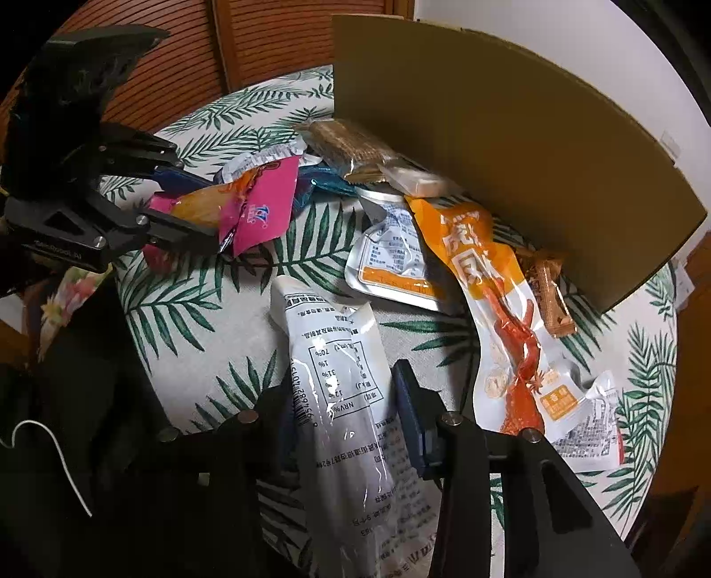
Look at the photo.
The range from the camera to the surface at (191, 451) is 6.1 centimeters.
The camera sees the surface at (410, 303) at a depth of 13.6 centimeters.
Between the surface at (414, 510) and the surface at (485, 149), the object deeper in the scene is the surface at (485, 149).
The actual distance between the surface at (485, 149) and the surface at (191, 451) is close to 21.8 centimeters.
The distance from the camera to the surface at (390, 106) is 18.3 centimeters.
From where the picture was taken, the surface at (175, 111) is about 53.3 centimeters away.
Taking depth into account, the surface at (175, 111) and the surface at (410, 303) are 84.3 centimeters apart.
